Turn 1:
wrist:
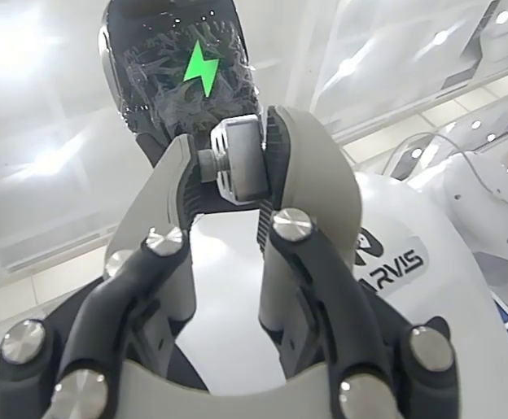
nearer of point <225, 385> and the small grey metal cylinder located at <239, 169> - The small grey metal cylinder located at <239, 169>
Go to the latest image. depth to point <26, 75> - 349.0 cm
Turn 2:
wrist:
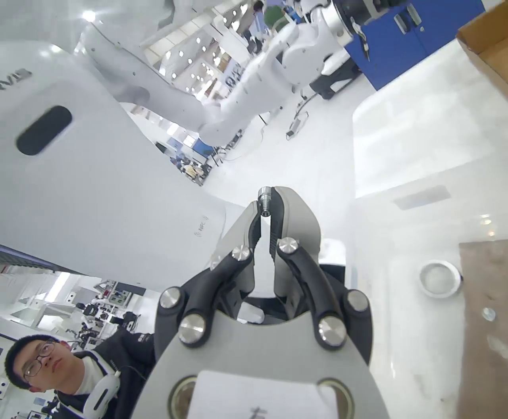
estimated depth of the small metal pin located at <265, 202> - 12.6 cm
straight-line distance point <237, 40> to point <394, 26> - 453.5 cm
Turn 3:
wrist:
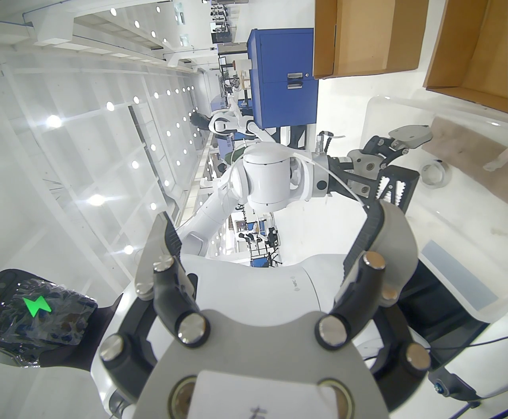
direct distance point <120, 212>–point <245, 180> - 481.7 cm
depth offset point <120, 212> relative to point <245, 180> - 372.5 cm
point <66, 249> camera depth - 284.4 cm
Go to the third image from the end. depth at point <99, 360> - 6.8 cm
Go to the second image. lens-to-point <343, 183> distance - 142.2 cm
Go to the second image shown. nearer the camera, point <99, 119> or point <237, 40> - Point <99, 119>
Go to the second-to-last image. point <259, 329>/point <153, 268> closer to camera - Point <259, 329>
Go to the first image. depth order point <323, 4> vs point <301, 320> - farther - Point <323, 4>
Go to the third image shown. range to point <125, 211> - 419.8 cm
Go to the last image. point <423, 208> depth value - 35.7 cm
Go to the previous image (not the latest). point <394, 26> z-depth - 101.6 cm
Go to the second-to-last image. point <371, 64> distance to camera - 105.0 cm
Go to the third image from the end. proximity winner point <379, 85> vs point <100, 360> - Point <100, 360>
